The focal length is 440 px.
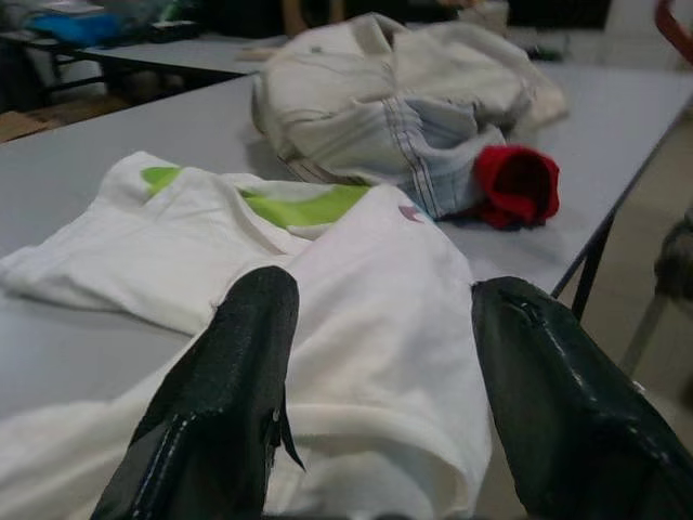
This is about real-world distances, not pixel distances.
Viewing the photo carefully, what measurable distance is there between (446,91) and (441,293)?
0.277 m

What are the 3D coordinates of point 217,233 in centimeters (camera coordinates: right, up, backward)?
(-10.3, 2.4, -33.9)

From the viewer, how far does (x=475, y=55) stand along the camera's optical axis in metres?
0.479

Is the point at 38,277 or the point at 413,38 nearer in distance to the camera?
the point at 38,277

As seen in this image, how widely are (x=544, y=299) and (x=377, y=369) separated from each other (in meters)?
0.107

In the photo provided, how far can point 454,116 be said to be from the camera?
328mm

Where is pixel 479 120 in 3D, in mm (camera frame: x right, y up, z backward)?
(111, 123, -374)

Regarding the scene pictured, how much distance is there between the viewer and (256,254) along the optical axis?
0.316m

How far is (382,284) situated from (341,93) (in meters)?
0.241

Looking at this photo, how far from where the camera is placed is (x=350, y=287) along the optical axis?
20.3cm

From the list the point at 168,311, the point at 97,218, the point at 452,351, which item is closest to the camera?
the point at 452,351

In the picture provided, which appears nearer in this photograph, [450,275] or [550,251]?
[450,275]

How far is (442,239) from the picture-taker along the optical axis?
0.814ft

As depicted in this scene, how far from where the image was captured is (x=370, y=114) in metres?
0.317

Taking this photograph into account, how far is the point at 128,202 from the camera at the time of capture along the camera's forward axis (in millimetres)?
400

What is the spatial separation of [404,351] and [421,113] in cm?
20.4

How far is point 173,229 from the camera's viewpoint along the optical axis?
352 millimetres

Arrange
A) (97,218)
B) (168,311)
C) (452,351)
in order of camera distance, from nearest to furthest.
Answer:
(452,351) < (168,311) < (97,218)

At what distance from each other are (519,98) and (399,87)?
4.69 inches

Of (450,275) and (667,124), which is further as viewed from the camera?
(667,124)

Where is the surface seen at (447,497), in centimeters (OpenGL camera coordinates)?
(3.5, -8.4, -15.7)

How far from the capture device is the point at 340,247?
22.8cm

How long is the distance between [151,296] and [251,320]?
23.3cm
